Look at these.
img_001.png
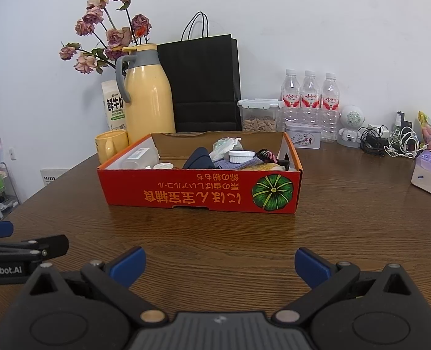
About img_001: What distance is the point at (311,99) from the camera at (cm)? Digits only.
64
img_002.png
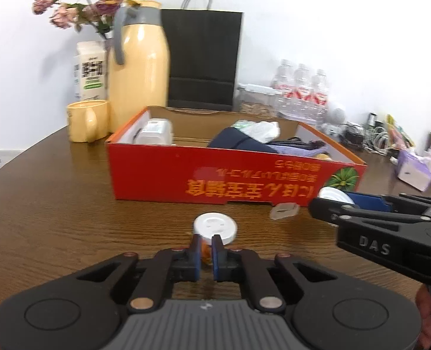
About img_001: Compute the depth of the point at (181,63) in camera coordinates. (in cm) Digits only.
64
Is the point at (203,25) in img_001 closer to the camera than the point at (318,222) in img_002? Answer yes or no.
No
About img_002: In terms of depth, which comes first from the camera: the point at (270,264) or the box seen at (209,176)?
point at (270,264)
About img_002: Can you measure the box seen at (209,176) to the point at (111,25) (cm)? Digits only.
54
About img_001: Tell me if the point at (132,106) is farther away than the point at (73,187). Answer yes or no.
Yes
